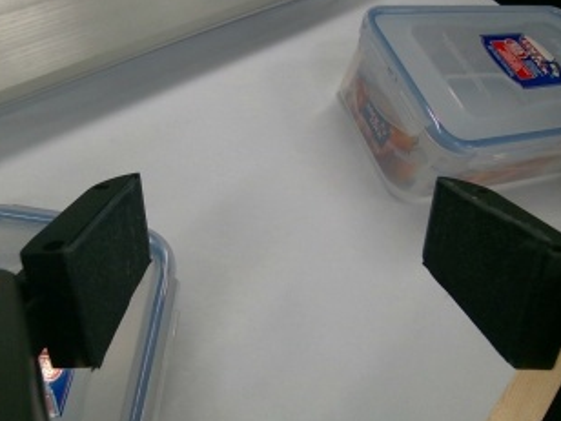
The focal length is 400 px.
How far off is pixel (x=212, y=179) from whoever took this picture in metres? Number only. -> 0.25
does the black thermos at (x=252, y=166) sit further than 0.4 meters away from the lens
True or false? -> no black thermos visible
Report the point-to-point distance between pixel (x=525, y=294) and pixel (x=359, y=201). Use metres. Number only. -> 0.19
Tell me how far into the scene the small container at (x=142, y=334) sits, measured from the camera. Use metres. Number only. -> 0.19
